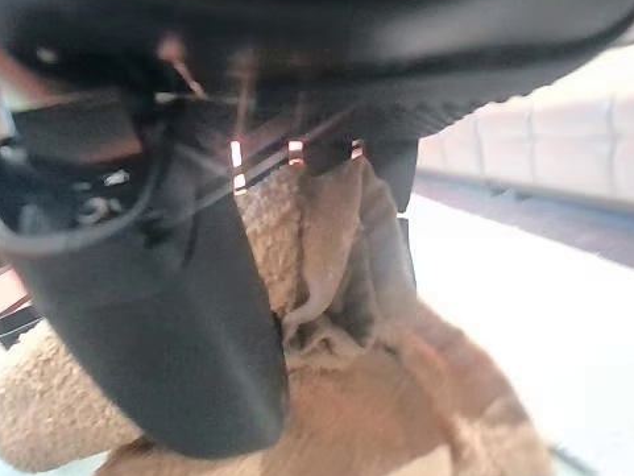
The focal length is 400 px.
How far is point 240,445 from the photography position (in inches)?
3.17

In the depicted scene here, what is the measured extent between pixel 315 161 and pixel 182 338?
0.055 metres

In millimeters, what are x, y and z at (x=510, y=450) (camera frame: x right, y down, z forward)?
(60, 66, 126)

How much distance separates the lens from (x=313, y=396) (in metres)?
0.125

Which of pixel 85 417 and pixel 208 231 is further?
pixel 85 417

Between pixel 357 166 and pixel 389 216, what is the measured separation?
1.5 centimetres

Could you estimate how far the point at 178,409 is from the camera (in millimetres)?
70

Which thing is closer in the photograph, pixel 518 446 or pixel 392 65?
pixel 392 65

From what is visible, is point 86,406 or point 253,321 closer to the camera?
point 253,321

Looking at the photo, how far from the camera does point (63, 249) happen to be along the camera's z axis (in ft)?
0.149

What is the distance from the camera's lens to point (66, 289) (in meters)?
0.049

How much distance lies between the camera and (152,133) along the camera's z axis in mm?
50

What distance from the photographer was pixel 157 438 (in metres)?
0.074

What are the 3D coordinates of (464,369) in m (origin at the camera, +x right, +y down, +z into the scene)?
(0.049, 0.044, 0.135)

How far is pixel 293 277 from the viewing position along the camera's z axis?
0.093 metres

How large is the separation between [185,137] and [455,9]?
3.5 cm

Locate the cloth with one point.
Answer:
(303,451)
